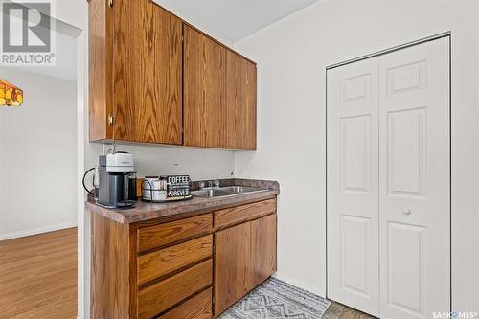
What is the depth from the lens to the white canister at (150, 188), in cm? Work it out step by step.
Edges: (150, 176), (150, 199)
Physical size parallel to the image plane ~ 16.4 cm
Apparent size = 199 - 176 = 23 px
Focal length ~ 230 px
Depth = focal length * physical size / apparent size = 230 * 16.4 / 23 = 164.0 cm
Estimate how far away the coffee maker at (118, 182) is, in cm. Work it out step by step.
Edges: (116, 151), (116, 207)
Physical size parallel to the image plane ~ 34.6 cm
Apparent size = 207 - 151 = 56 px
Depth = focal length * physical size / apparent size = 230 * 34.6 / 56 = 142.1 cm
